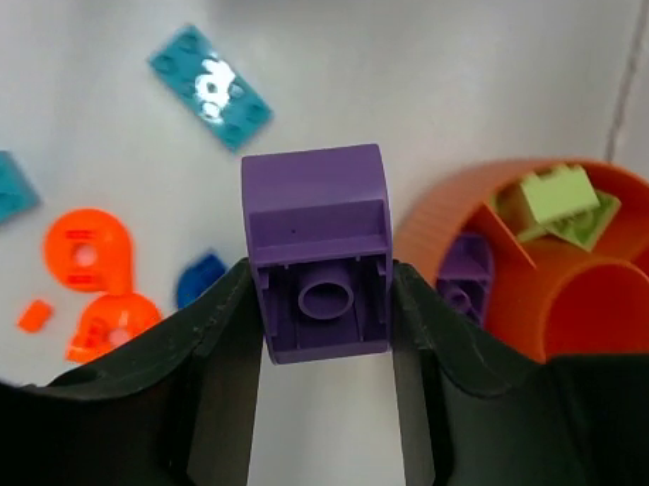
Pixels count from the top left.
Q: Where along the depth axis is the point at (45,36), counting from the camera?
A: 11.5 inches
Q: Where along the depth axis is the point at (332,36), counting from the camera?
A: 12.4 inches
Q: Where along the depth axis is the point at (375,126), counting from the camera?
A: 12.8 inches
